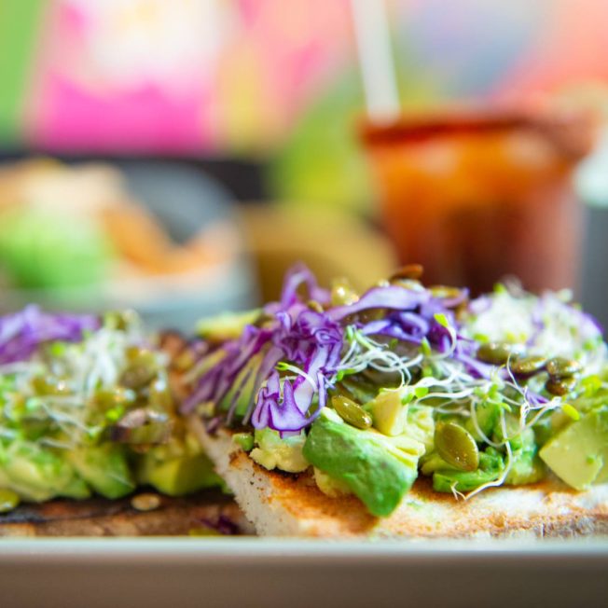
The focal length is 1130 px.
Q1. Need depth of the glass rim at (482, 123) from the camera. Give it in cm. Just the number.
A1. 43.0

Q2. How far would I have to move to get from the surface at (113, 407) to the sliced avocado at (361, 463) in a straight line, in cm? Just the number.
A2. 8.6

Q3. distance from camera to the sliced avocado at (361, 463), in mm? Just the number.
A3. 265

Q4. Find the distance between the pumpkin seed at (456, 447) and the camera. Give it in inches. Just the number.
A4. 11.0

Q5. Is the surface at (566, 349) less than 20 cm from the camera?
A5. No

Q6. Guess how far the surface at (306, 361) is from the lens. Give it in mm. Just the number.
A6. 291

